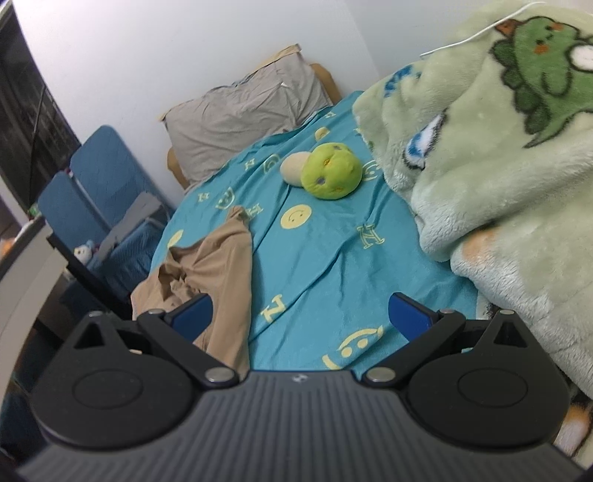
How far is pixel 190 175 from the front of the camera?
1102mm

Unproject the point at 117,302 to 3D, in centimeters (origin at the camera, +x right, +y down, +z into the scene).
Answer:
(-70.0, 27.2, 85.7)

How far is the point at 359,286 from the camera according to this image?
354 millimetres

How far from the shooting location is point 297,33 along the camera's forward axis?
1.023m

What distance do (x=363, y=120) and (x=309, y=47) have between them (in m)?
0.951

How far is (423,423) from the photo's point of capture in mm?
39

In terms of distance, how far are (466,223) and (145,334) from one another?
0.216m

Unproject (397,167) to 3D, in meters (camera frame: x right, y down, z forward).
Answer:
(0.116, -0.077, 0.317)

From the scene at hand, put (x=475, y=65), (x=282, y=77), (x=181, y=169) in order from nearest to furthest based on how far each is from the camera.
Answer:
(x=475, y=65) < (x=282, y=77) < (x=181, y=169)

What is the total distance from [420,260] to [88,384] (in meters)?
0.368

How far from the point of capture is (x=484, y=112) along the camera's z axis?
0.195 metres

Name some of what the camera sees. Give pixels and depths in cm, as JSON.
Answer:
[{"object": "blue sheet", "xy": [326, 251], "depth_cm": 43.2}, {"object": "grey pillow", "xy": [244, 111], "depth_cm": 99.4}, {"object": "pale green fleece blanket", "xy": [500, 148], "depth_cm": 17.2}, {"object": "green plush toy", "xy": [330, 170], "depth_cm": 51.7}]

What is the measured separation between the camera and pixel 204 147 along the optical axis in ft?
3.382

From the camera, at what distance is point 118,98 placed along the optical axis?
1033mm

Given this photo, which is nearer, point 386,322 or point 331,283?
point 386,322

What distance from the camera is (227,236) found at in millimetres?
523

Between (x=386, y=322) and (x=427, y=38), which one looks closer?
(x=386, y=322)

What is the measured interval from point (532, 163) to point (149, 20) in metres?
1.468
